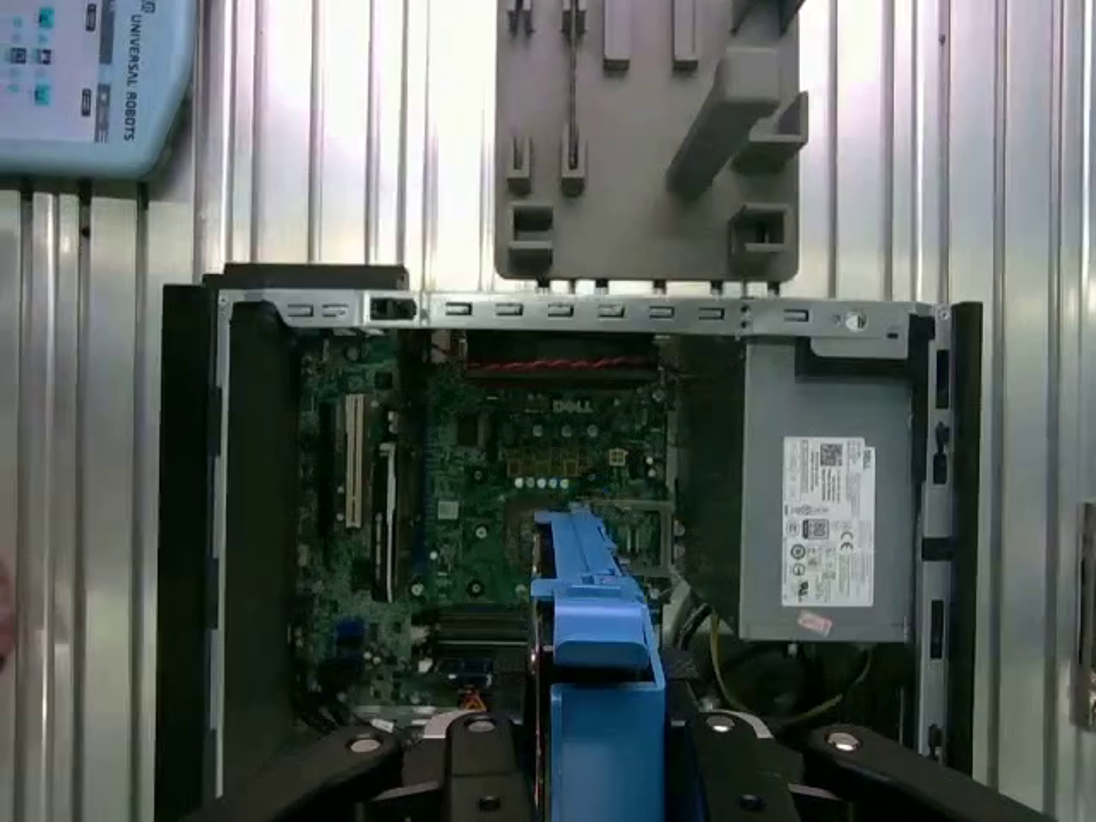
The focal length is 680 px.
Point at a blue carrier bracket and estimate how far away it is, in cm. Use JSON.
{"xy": [607, 694], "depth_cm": 12.7}
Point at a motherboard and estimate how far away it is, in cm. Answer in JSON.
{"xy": [435, 449], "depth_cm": 45.1}
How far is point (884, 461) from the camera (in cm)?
31.2
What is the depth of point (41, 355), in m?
0.467
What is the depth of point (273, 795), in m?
0.095
